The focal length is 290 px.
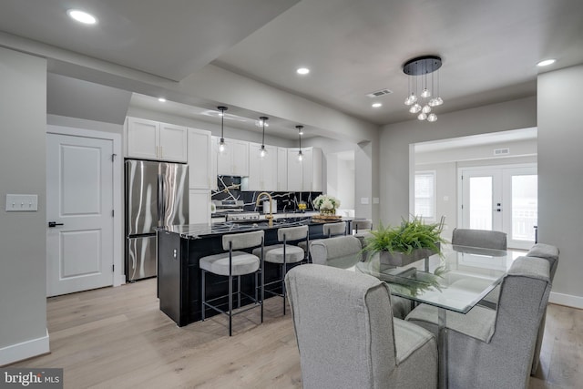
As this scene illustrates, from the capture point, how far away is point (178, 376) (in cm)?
204

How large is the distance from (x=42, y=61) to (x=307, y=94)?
2.78 m

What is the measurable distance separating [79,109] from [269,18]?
3.02 meters

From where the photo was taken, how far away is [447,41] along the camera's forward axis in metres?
2.62

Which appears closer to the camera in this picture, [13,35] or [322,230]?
[13,35]

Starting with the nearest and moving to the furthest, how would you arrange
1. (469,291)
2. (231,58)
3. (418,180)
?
(469,291)
(231,58)
(418,180)

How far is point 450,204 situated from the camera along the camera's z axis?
314 inches

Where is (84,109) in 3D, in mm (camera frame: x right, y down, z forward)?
(-2596, -1061, 3625)

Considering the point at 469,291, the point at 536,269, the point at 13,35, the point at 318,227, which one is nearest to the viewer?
the point at 536,269

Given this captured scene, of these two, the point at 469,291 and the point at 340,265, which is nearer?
the point at 469,291

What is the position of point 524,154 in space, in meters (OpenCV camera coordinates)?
(5.26, -0.91, 6.54)

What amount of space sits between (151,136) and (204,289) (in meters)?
2.68

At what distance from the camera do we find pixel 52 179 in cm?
358

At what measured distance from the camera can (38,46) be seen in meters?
2.20

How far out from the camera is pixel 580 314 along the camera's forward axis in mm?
3094

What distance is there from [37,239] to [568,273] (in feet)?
17.4

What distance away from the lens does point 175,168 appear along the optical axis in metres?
4.57

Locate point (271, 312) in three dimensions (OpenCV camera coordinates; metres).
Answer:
(-0.22, 1.29, 3.16)

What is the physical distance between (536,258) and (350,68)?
2.45m

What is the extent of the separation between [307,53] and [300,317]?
8.08ft

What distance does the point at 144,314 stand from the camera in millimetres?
3098

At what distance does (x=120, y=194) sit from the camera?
4.11 metres

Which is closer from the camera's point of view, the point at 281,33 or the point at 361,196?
the point at 281,33
